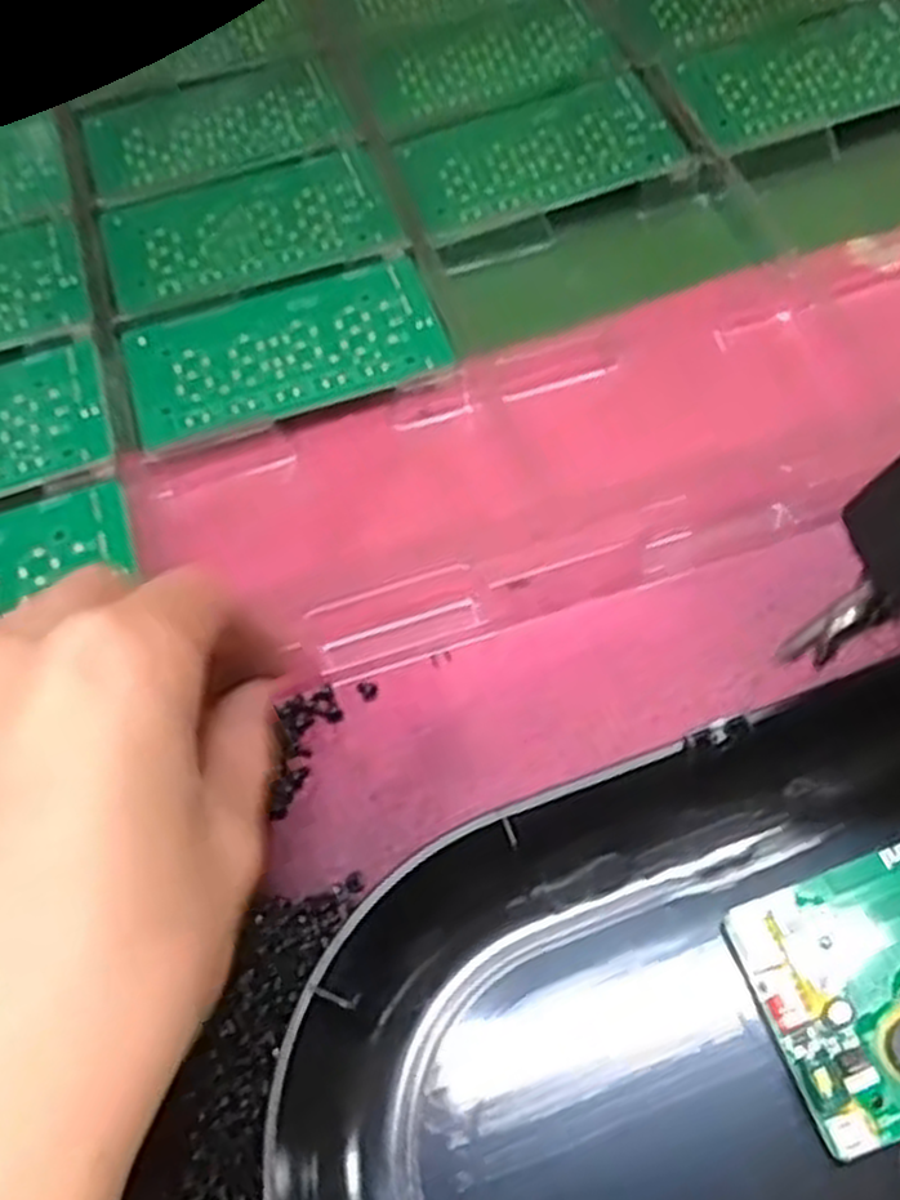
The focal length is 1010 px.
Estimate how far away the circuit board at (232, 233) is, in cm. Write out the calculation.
Edge pixels: (110, 270), (383, 197)
Actual span ~ 10.8 cm
Apparent span = sqrt((383 - 110)**2 + (270 - 197)**2) = 283 px
Distance = focal length * actual span / apparent span = 1010 * 10.8 / 283 = 38.5 cm
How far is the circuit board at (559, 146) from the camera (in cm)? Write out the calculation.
Edge pixels: (412, 195), (663, 116)
Actual span ~ 10.4 cm
Apparent span = sqrt((663 - 412)**2 + (195 - 116)**2) = 263 px
Distance = focal length * actual span / apparent span = 1010 * 10.4 / 263 = 39.9 cm
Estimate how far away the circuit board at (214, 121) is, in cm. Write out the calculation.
Edge pixels: (89, 161), (339, 99)
Actual span ~ 10.6 cm
Apparent span = sqrt((339 - 89)**2 + (161 - 99)**2) = 258 px
Distance = focal length * actual span / apparent span = 1010 * 10.6 / 258 = 41.5 cm
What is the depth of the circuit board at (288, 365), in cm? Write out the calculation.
Edge pixels: (131, 396), (436, 311)
Actual span ~ 10.9 cm
Apparent span = sqrt((436 - 131)**2 + (396 - 311)**2) = 317 px
Distance = focal length * actual span / apparent span = 1010 * 10.9 / 317 = 34.7 cm
